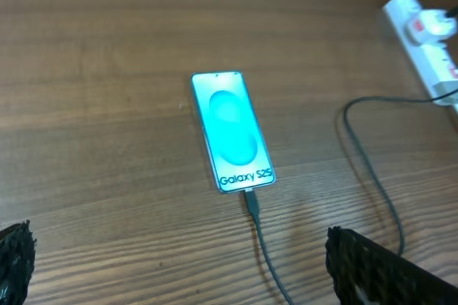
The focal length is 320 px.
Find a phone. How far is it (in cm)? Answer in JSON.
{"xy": [242, 168], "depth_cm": 34.8}
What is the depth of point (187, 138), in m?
0.353
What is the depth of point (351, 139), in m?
0.419
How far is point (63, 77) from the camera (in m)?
0.341
